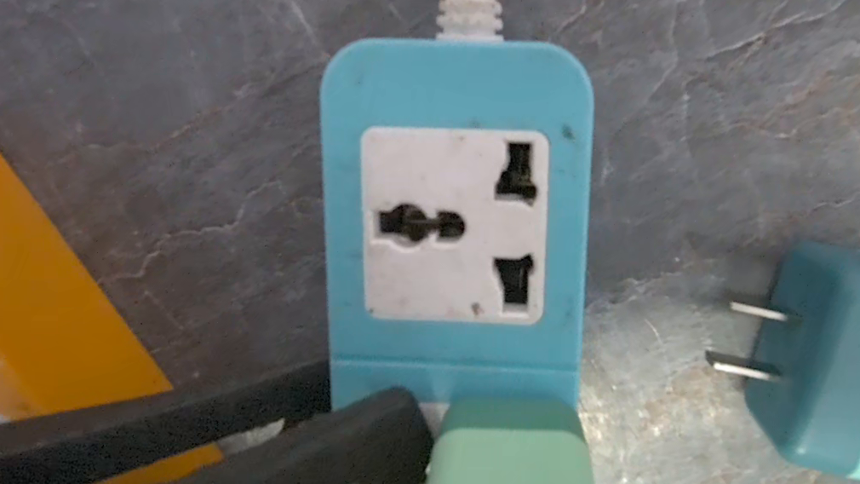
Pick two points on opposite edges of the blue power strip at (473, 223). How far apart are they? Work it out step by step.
Actual size ≈ 4.8 cm
Opposite edges: (325, 223), (587, 223)
Size in pixels = 587 − 325 = 262 px
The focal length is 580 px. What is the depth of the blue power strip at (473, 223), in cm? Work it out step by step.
Depth = focal length × actual size / size in pixels = 580 × 4.8 / 262 = 10.6 cm
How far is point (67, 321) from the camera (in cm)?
13.2
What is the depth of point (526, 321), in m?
0.108
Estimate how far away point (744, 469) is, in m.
0.146
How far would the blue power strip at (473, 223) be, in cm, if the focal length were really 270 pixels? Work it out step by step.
Depth = focal length × actual size / size in pixels = 270 × 4.8 / 262 = 4.9 cm
